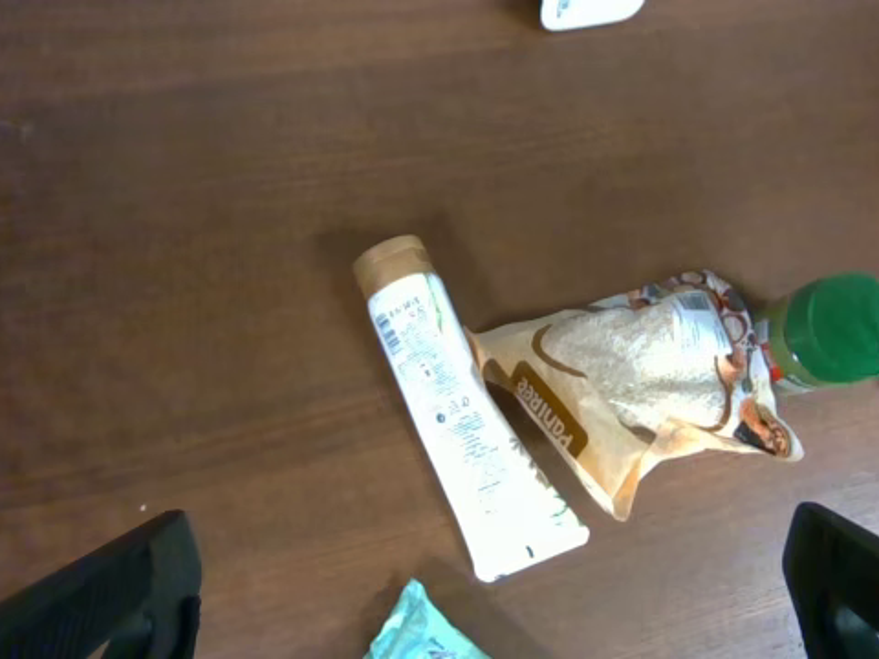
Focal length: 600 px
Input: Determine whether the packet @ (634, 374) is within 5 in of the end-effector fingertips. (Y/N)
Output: N.
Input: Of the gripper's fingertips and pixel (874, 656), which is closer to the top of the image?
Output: The gripper's fingertips.
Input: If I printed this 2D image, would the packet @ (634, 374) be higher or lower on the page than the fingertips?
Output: Higher.
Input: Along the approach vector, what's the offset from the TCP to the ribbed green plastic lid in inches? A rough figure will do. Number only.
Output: 10
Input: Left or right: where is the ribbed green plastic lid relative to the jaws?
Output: right
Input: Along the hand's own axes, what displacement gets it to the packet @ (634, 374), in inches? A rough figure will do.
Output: right by 4, down by 5, forward by 10
